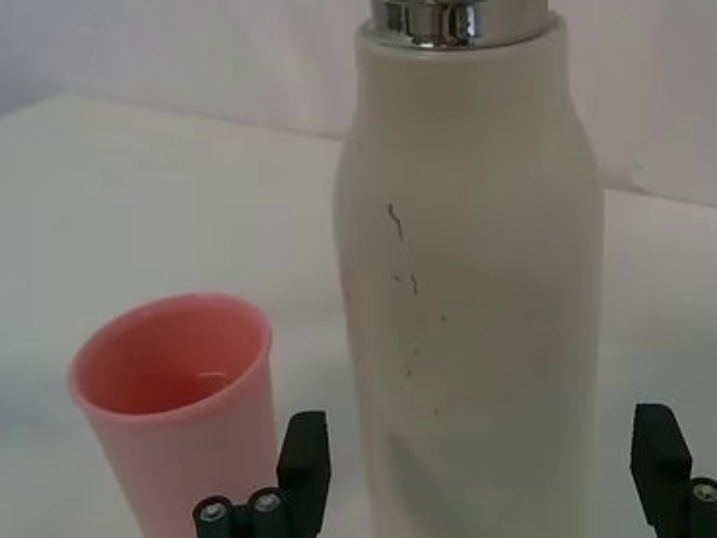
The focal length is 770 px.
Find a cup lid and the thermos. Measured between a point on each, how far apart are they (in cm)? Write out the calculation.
Cup lid: pixel (183, 416), depth: about 23.8 cm
Thermos: pixel (465, 270), depth: about 17.0 cm
Difference in the image plane: about 10.2 cm
Depth difference = 23.8 - 17.0 = 6.8 cm
Total distance = sqrt(difference in the image plane^2 + depth difference^2) = sqrt(10.2^2 + 6.8^2) = 12.3 cm
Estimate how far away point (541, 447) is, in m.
0.199
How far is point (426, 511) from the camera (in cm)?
20.7
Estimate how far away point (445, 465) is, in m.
0.197
